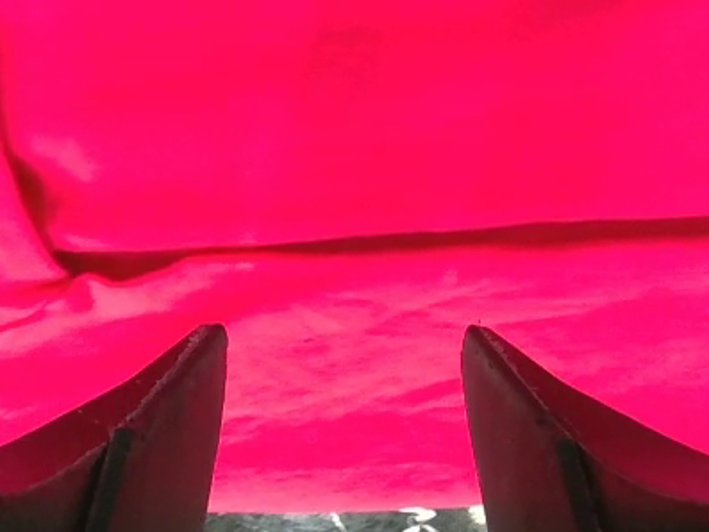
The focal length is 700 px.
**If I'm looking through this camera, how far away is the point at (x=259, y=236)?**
15.9 cm

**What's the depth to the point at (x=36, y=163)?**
14.6 cm

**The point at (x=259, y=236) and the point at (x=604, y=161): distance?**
7.7 cm

